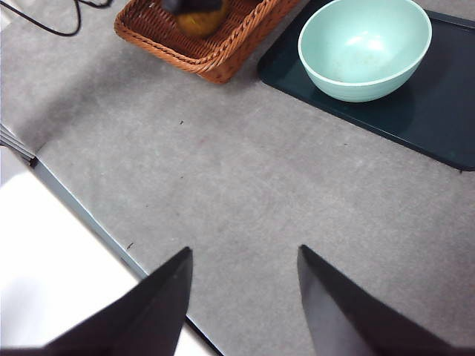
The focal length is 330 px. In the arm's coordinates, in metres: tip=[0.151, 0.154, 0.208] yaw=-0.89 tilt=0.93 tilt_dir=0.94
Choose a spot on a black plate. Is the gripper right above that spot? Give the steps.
Black plate: pixel (437, 110)
Spot straight below the gripper: (314, 321)
Gap right in the image ≈ 0.137 m
Gap up in the image ≈ 0.184 m
Image right, in the arm's axes = (cos(yaw), sin(yaw)) = (cos(-0.89), sin(-0.89)) = (0.629, -0.777)
Image up, in the arm's axes = (-sin(yaw), cos(yaw)) = (0.777, 0.629)
Move = gap right · image right + gap up · image up = 0.137 · (0.629, -0.777) + 0.184 · (0.777, 0.629) = (0.229, 0.009) m
New position = tip + move = (0.151, 0.154) + (0.229, 0.009) = (0.380, 0.163) m
Distance to move = √(0.229² + 0.009²) = 0.229 m
Lined up (within 0.02 m)? 0.229 ≥ 0.02, so no
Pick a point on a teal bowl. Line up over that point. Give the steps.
Teal bowl: pixel (363, 45)
Spot straight below the gripper: (314, 321)
Gap right in the image ≈ 0.085 m
Gap up in the image ≈ 0.283 m
Image right, in the arm's axes = (cos(yaw), sin(yaw)) = (cos(-0.89), sin(-0.89)) = (0.629, -0.777)
Image up, in the arm's axes = (-sin(yaw), cos(yaw)) = (0.777, 0.629)
Move = gap right · image right + gap up · image up = 0.085 · (0.629, -0.777) + 0.283 · (0.777, 0.629) = (0.273, 0.112) m
New position = tip + move = (0.151, 0.154) + (0.273, 0.112) = (0.424, 0.266) m
Distance to move = √(0.273² + 0.112²) = 0.295 m
Lined up before the move (within 0.02 m)? 0.295 ≥ 0.02, so no
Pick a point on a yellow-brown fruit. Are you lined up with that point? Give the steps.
Yellow-brown fruit: pixel (196, 21)
Spot straight below the gripper: (314, 321)
Gap right in the image ≈ -0.104 m
Gap up in the image ≈ 0.342 m
Image right, in the arm's axes = (cos(yaw), sin(yaw)) = (cos(-0.89), sin(-0.89)) = (0.629, -0.777)
Image up, in the arm's axes = (-sin(yaw), cos(yaw)) = (0.777, 0.629)
Move = gap right · image right + gap up · image up = -0.104 · (0.629, -0.777) + 0.342 · (0.777, 0.629) = (0.200, 0.296) m
New position = tip + move = (0.151, 0.154) + (0.200, 0.296) = (0.351, 0.450) m
Distance to move = √(0.200² + 0.296²) = 0.357 m
Lined up (within 0.02 m)? 0.357 ≥ 0.02, so no
